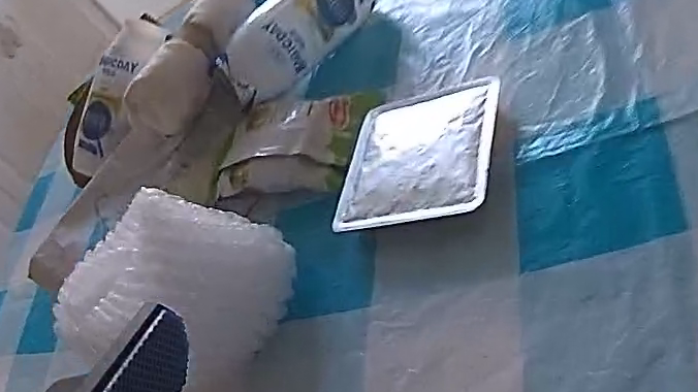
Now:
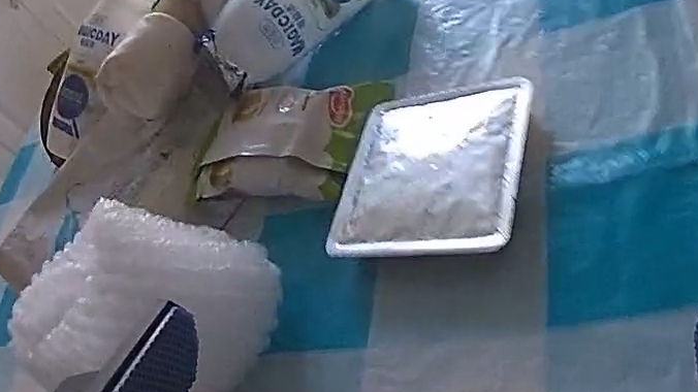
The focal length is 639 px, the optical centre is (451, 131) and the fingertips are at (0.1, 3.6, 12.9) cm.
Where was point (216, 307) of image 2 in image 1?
[240, 281]
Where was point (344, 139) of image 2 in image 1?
[344, 139]
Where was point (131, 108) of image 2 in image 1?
[154, 125]
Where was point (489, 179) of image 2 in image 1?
[467, 158]
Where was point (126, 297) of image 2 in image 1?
[168, 266]
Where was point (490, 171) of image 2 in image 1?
[467, 152]
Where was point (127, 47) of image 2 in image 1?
[150, 72]
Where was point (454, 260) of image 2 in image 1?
[440, 224]
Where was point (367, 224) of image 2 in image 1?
[366, 203]
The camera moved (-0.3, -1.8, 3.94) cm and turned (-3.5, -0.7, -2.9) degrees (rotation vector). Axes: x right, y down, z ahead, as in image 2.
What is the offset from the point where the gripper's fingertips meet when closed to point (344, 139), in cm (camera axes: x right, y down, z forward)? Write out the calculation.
Same point in image 1: (344, 139)
Lens distortion: small
Without the rotation = (344, 139) rotated by (3.5, 0.7, 2.9) degrees = (353, 95)
Disparity in y = 95 - 139 = -44 px
Pixels from centre = 95 - 131 = -36 px
Depth = (focal length * move down - pixels from centre * move ahead) / disparity = (639 * (-1.8) - (-36) * 3.94) / (-44) = (-1150.2 - (-141.84)) / (-44) = -1008.36 / (-44) = 22.9 cm
Right of the camera = (x - centre x) * depth / focal length = (344 - 451) * 22.9 / 639 = -3.8 cm
Down from the camera = (y - centre y) * depth / focal length = (139 - 131) * 22.9 / 639 = 0.3 cm
From the fingertips = (right, down, depth) - fingertips = (-3.8, 0.3, 22.9) - (0.1, 3.6, 12.9) = (-3.9, -3.3, 10.0) cm
Between the fingers? no
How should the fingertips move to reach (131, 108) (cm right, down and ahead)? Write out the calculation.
Same point in image 1: (154, 125)
Lens distortion: significant, but it mostly cancels in the depth
Without the rotation = (154, 125) rotated by (3.5, 0.7, 2.9) degrees = (164, 71)
Disparity in y = 71 - 108 = -37 px
Pixels from centre = 71 - 131 = -60 px
Depth = (focal length * move down - pixels from centre * move ahead) / disparity = (639 * (-1.8) - (-60) * 3.94) / (-37) = (-1150.2 - (-236.4)) / (-37) = -913.8 / (-37) = 24.7 cm
Right of the camera: about -13.6 cm
Down from the camera: about -1.0 cm
From the fingertips = (right, down, depth) - fingertips = (-13.6, -1.0, 24.7) - (0.1, 3.6, 12.9) = (-13.7, -4.6, 11.8) cm
Between the fingers? no
